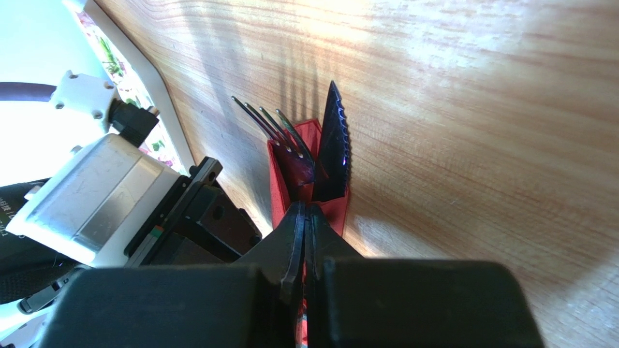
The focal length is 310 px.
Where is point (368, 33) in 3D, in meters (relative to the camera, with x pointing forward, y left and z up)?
(0.077, -0.016, 0.035)

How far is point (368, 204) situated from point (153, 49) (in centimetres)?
21.7

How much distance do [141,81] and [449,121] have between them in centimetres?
26.4

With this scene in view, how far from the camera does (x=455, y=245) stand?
3.70 inches

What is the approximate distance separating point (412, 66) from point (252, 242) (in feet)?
0.469

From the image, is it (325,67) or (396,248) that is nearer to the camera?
(325,67)

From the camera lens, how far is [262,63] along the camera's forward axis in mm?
124

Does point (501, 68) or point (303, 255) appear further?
point (303, 255)

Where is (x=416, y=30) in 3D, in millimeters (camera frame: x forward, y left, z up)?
(67, -24, 31)

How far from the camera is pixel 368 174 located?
10.9cm

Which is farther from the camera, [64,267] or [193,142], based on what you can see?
[193,142]

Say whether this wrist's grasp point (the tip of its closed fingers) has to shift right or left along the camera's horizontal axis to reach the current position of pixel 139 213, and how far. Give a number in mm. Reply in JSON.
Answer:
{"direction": "left", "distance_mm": 81}

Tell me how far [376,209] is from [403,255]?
21mm

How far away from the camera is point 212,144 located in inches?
10.19

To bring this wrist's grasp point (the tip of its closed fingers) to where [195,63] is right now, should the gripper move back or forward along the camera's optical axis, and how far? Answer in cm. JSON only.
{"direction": "forward", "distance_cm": 3.7}

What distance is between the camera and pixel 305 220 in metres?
0.119

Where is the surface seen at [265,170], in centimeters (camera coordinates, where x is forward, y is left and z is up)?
(19.1, 2.4, 0.2)

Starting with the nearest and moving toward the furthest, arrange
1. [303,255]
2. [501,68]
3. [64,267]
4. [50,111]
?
[501,68] → [303,255] → [50,111] → [64,267]

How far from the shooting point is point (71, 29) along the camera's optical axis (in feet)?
2.046

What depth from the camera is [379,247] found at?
5.16 inches

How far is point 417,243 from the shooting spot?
10.9 centimetres

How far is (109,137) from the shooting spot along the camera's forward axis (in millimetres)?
112

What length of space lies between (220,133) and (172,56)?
0.201ft

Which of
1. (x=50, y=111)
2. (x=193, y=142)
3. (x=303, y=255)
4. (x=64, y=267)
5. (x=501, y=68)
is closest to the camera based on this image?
(x=501, y=68)

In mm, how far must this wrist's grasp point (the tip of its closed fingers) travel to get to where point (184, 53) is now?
124

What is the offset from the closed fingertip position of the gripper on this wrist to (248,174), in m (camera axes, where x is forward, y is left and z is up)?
(0.075, 0.041, 0.016)
